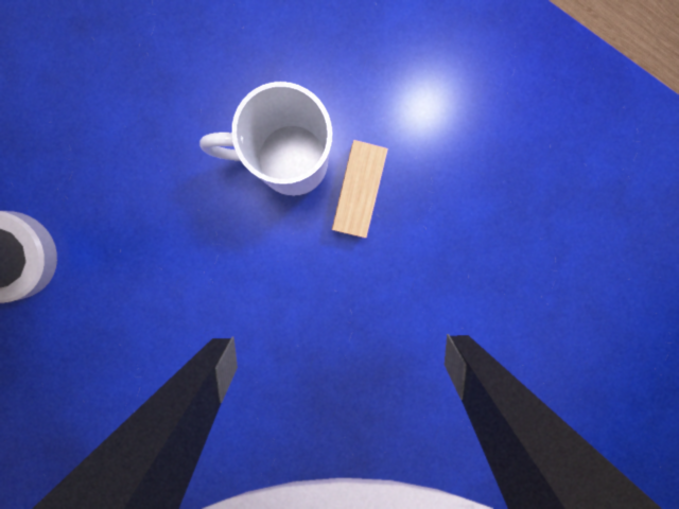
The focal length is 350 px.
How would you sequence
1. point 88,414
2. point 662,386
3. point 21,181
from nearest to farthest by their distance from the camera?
point 21,181
point 88,414
point 662,386

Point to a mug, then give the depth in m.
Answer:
(278, 138), 0.362 m

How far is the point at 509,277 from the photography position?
0.393m

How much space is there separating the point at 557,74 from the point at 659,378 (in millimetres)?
366

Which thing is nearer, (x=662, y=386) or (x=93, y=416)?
(x=93, y=416)

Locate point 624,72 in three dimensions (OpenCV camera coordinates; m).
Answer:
(0.307, -0.196, 0.382)

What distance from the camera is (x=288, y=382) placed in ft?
1.275

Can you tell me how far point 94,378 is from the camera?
0.376 m

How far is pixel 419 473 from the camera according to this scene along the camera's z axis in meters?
0.406

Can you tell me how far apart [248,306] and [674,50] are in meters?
1.795

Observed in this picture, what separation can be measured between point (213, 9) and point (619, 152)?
0.453m

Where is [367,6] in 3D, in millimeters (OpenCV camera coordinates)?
(29, -252, 361)

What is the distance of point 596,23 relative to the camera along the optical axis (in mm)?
1270

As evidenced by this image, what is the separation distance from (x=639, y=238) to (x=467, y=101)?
24.9cm

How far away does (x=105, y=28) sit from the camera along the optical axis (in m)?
0.348

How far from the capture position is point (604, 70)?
380 mm

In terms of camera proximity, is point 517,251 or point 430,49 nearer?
point 430,49

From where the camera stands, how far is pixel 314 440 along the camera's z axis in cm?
39.6

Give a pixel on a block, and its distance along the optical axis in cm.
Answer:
(359, 189), 34.7 cm
